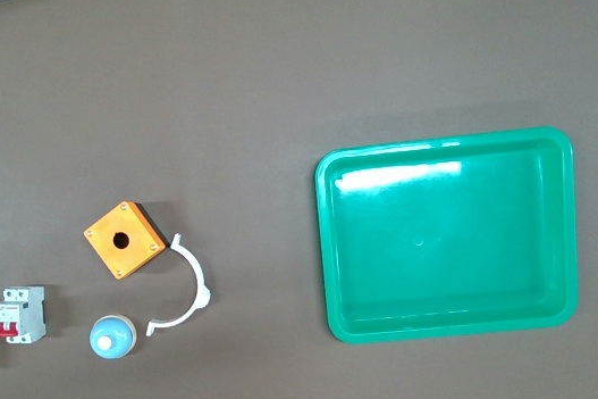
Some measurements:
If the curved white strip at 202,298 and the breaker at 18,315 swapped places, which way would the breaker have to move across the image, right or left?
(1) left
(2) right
2
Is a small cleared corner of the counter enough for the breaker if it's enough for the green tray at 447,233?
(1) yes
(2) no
1
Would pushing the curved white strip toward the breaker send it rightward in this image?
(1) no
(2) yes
1
